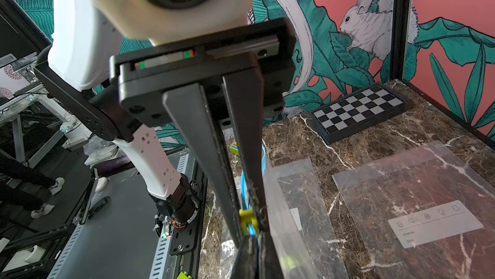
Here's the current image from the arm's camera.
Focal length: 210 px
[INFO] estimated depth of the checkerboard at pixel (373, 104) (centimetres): 61.7
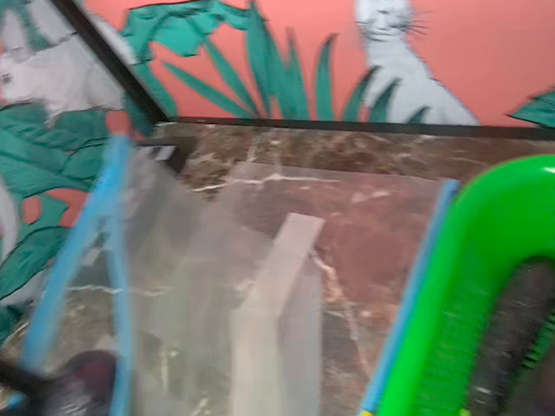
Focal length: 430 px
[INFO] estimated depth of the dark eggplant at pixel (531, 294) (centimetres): 32.7
